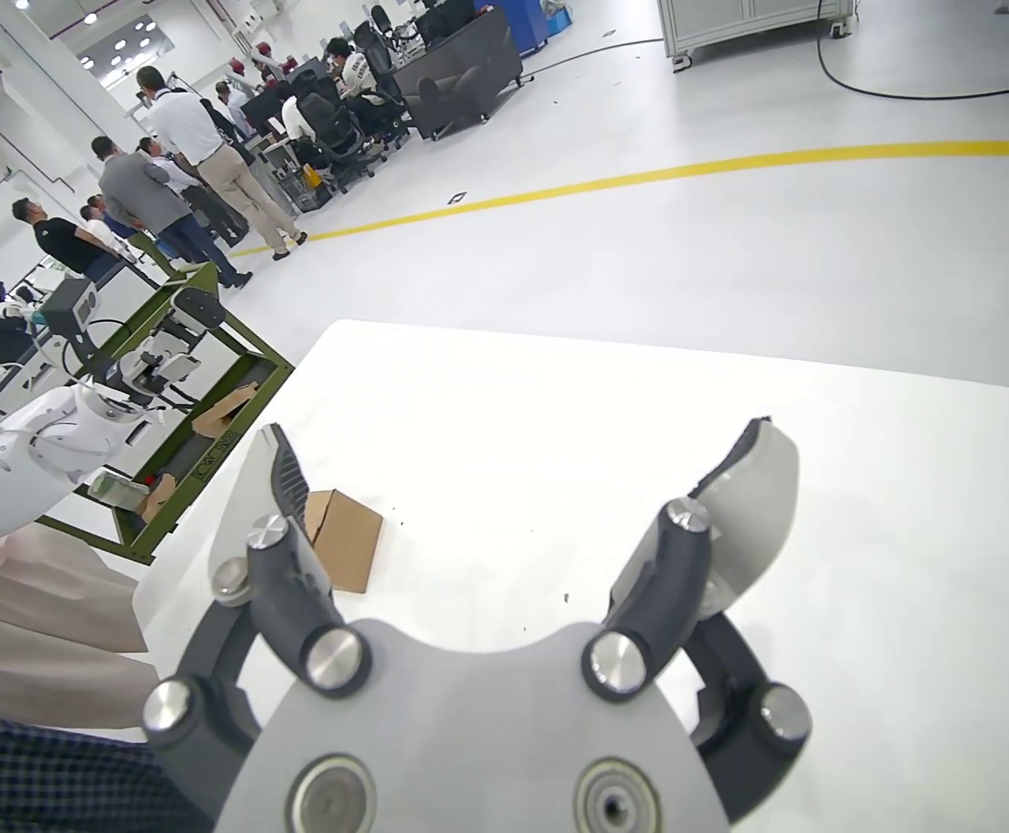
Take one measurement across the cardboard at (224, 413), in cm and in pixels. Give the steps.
Physical size ≈ 20.7 cm
Edge pixels: (197, 433), (254, 393)
Size in the image = √((254 − 197)² + (433 − 393)²) = 70 px
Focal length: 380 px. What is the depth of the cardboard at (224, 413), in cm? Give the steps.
Distance = focal length × physical size ÷ size in the image = 380 × 20.7 ÷ 70 = 112.4 cm
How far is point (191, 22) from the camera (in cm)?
429.2
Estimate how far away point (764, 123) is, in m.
1.540
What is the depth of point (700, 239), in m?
1.313
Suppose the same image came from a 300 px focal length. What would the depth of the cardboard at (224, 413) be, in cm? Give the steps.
Distance = focal length × physical size ÷ size in the image = 300 × 20.7 ÷ 70 = 88.7 cm
